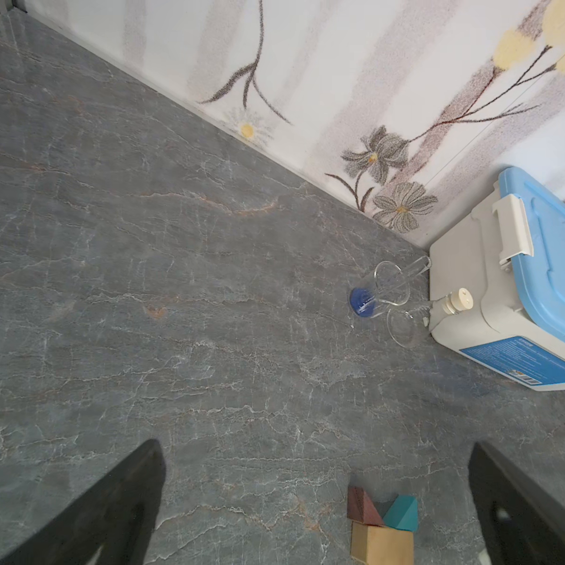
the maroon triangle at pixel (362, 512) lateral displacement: 0.050 m right
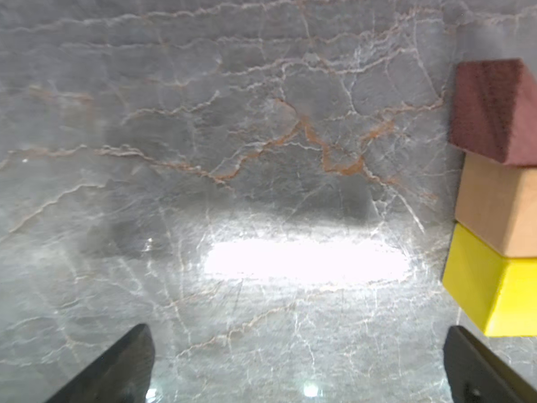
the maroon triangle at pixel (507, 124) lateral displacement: 0.063 m right
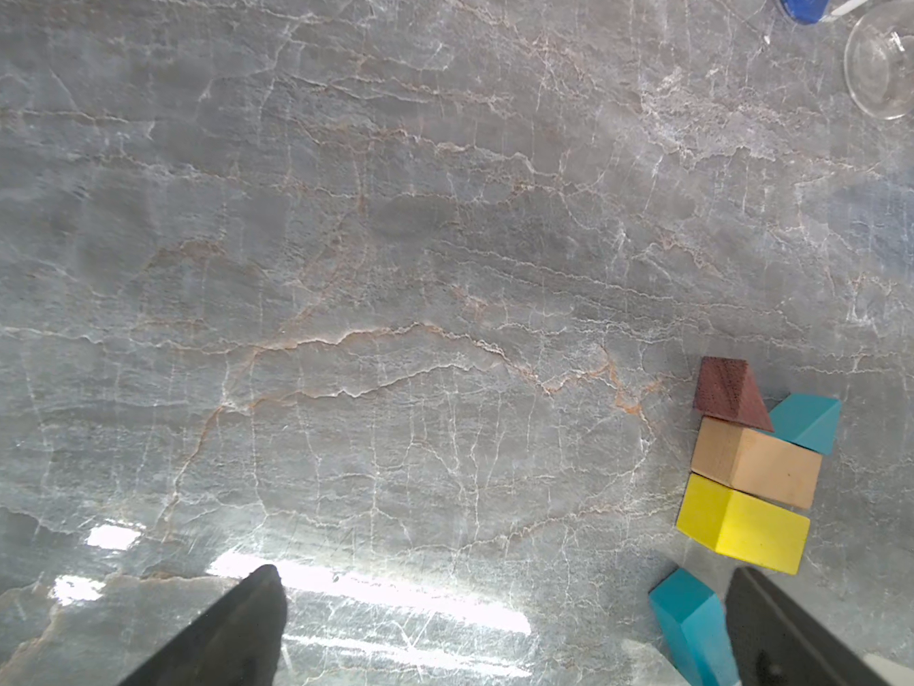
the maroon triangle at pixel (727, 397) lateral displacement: 0.115 m right
